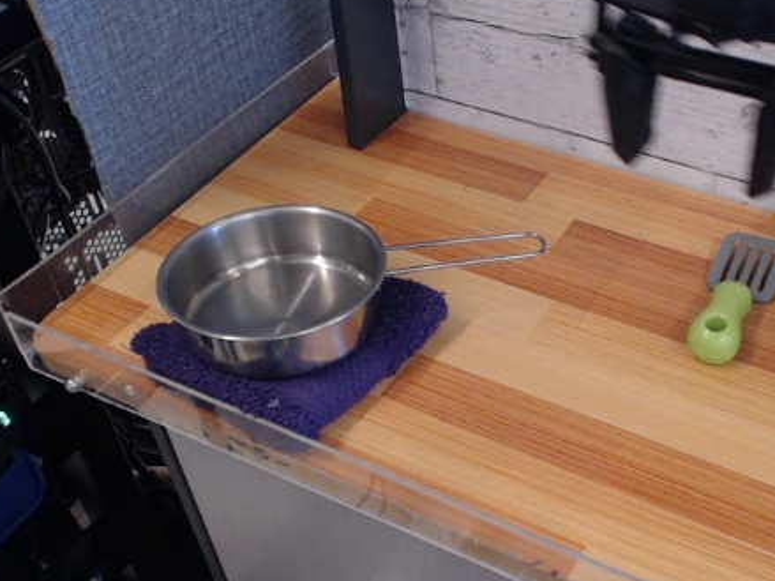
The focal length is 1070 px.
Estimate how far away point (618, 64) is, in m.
0.415
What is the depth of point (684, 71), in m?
0.415
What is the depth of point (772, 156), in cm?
41.2
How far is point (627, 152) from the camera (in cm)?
44.1
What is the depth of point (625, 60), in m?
0.413
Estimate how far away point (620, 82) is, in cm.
42.0
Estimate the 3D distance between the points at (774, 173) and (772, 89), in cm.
3.6
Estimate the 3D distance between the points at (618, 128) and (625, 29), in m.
0.039
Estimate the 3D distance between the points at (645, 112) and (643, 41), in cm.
3.3
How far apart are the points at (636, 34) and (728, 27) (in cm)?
4.1
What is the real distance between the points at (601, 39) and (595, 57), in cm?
0.8
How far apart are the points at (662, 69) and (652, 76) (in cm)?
2.0
